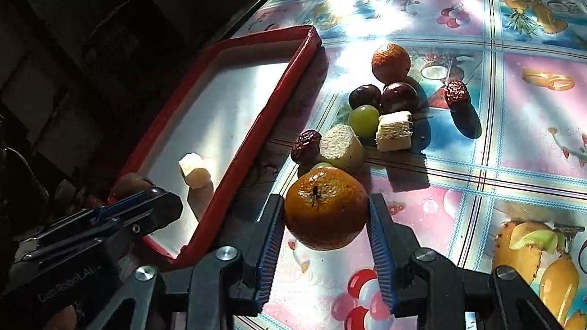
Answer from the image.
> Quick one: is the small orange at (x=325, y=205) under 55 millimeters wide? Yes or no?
yes
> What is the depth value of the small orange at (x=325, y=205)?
approx. 97 millimeters
